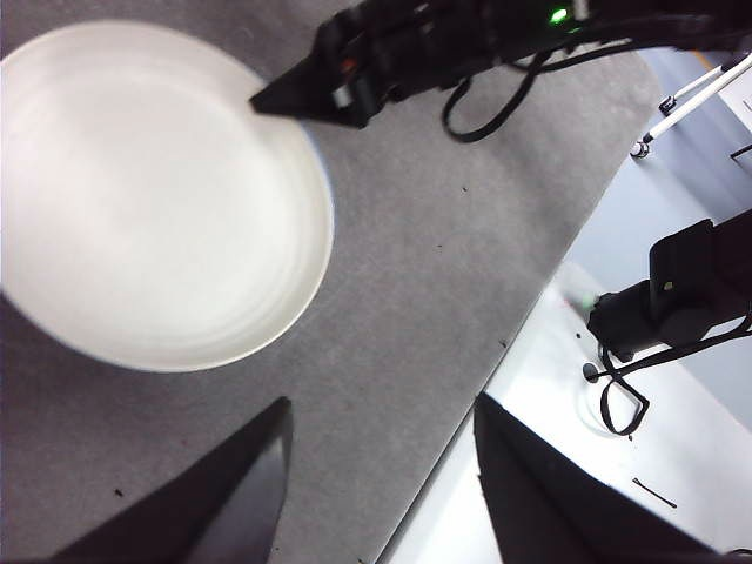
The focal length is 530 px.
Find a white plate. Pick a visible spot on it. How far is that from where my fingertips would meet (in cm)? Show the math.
Where the fingertips would meet: at (389, 410), depth ≈ 12.3 cm
White plate: at (168, 229), depth ≈ 32.5 cm
Ahead = object depth − fingertip depth = 32.5 − 12.3 = 20.2 cm
Right of the fingertips ≈ -13.2 cm
Down from the fingertips ≈ -6.2 cm
Distance = √(ahead² + right² + down²) = √(20.2² + (-13.2)² + (-6.2)²) = 24.9 cm
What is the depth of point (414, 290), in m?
0.457
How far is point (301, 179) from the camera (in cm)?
35.9
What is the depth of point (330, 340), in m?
0.400
